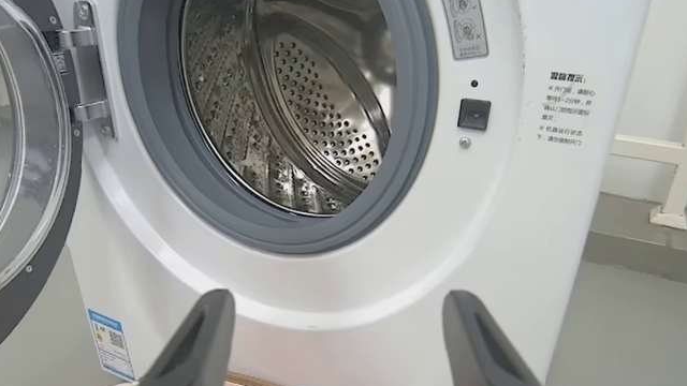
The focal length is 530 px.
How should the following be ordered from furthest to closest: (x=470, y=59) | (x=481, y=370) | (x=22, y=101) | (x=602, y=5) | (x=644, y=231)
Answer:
(x=644, y=231), (x=22, y=101), (x=470, y=59), (x=602, y=5), (x=481, y=370)

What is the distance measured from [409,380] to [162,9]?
448 mm

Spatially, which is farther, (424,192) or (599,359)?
(599,359)

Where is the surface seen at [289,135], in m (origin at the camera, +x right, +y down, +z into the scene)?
(-0.096, -0.097, 0.920)

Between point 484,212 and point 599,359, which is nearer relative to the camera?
point 484,212

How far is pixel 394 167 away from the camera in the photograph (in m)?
0.46

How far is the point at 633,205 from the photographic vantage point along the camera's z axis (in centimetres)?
128.7

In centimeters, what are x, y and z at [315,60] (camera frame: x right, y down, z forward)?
(-4.9, -20.9, 87.3)

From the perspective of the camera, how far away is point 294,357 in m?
0.56

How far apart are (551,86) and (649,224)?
994 mm

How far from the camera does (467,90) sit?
1.362ft

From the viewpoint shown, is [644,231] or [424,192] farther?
[644,231]

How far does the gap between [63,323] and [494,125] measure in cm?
86.5

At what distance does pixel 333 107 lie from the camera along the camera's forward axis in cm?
88.0

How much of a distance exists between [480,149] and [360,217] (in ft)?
0.41

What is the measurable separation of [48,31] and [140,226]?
222 millimetres

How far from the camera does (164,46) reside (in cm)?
58.3

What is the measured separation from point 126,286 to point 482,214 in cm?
46.3

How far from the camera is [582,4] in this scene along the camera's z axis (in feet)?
1.15

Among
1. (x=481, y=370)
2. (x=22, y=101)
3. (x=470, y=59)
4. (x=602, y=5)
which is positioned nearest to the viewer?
(x=481, y=370)

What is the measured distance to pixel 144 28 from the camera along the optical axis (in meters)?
0.54

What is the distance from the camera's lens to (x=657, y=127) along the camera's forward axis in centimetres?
126.6

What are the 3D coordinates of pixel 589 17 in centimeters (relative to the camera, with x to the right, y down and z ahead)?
(15.2, -10.8, 35.0)
